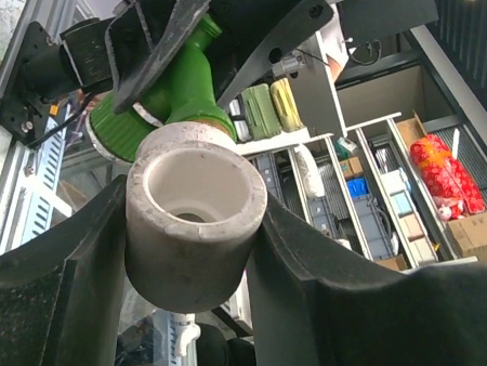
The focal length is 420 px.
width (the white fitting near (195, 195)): 3.1 cm
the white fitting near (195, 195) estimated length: 5.5 cm
